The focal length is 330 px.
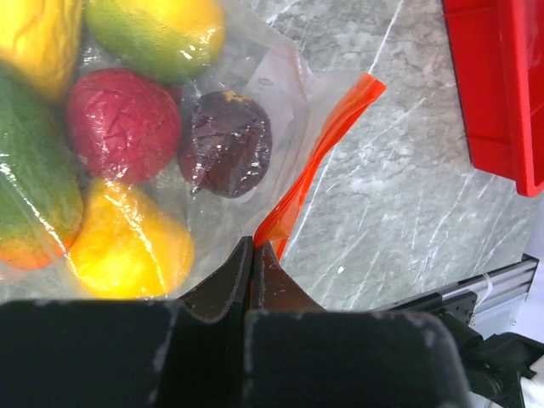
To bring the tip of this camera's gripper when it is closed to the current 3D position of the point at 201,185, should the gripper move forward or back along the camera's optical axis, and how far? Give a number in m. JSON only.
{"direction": "forward", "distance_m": 0.087}

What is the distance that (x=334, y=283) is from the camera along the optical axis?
1.258ft

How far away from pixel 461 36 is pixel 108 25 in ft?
1.046

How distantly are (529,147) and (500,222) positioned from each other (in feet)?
0.724

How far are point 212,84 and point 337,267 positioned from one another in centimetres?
24.2

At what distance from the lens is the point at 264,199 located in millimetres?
266

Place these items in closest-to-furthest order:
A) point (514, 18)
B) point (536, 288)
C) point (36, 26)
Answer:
point (36, 26) → point (514, 18) → point (536, 288)

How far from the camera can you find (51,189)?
180 millimetres

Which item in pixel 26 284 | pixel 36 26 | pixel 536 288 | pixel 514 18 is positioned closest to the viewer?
pixel 36 26

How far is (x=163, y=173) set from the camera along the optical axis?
8.52 inches

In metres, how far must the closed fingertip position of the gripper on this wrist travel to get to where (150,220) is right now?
0.094

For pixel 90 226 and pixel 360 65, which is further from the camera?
pixel 360 65

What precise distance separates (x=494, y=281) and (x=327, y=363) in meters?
0.667

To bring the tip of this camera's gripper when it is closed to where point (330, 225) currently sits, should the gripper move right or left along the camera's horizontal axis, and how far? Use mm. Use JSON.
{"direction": "right", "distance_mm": 68}

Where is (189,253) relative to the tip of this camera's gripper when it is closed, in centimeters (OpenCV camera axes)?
(-5.1, 1.6, 8.5)

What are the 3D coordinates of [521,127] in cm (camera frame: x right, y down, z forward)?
(24.4, -7.7, 32.0)

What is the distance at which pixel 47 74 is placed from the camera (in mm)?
177

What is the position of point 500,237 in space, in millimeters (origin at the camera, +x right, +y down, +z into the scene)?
(371, 51, 532)

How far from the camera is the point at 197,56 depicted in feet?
0.678

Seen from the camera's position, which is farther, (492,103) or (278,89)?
(492,103)

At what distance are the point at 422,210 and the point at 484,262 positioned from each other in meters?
0.213

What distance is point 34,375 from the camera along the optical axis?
29mm

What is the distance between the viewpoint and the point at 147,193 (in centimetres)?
21.2

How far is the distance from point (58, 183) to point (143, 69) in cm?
8.2

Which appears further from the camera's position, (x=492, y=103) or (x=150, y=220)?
(x=492, y=103)

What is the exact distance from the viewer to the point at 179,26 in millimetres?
193

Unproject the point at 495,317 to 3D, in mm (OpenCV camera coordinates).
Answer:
(421, 209, 618)
